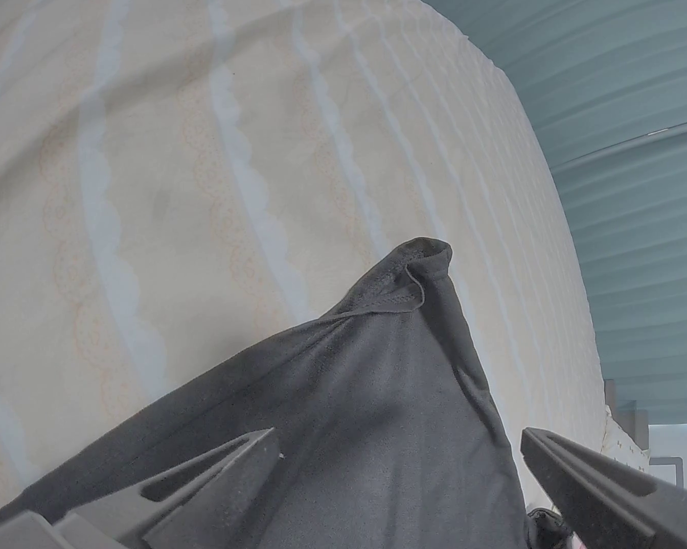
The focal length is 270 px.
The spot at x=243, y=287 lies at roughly 5.2 inches from the camera.
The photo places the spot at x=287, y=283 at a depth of 5.7 inches.
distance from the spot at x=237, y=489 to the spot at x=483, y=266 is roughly 11.3 inches
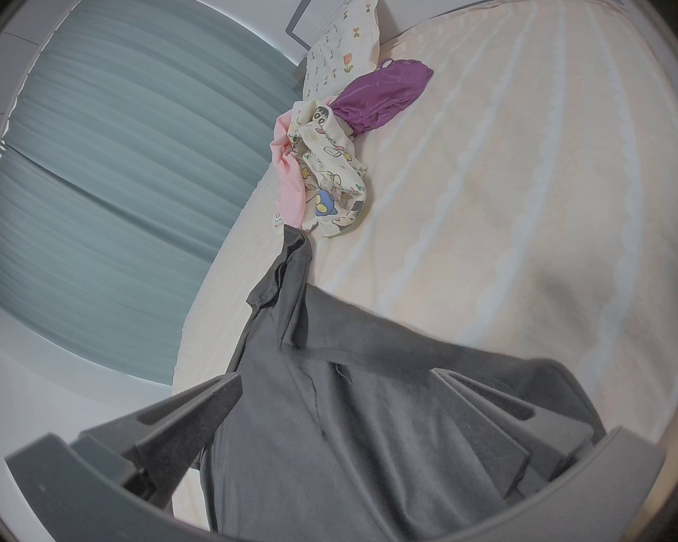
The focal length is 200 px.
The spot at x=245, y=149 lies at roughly 49.5 inches from the camera.
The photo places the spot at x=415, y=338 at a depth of 5.7 inches.
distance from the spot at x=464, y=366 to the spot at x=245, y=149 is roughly 65.1 inches
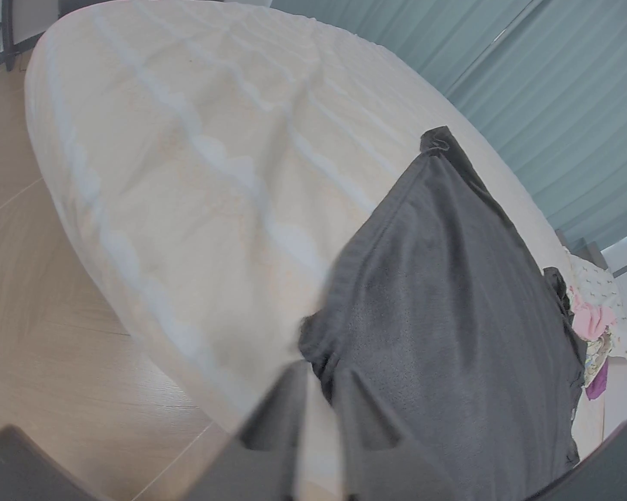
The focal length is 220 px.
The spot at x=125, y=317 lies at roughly 4.2 inches from the camera.
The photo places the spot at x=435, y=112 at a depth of 19.9 inches.
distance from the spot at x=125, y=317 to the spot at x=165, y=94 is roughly 6.1 inches
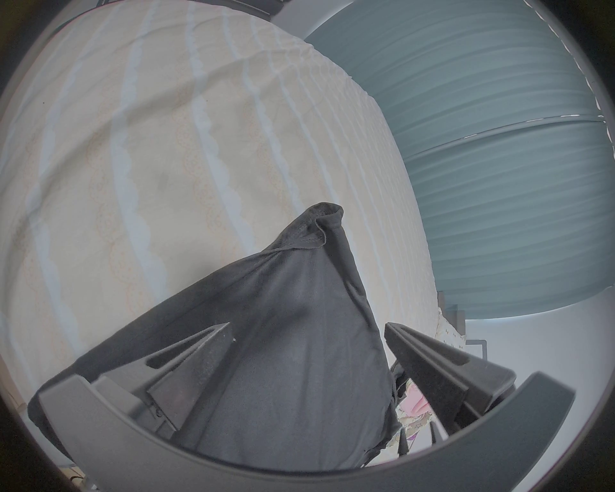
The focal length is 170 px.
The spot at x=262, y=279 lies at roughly 5.4 inches from the camera.
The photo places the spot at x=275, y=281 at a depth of 5.7 inches.
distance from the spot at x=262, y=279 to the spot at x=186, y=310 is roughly 2.5 inches
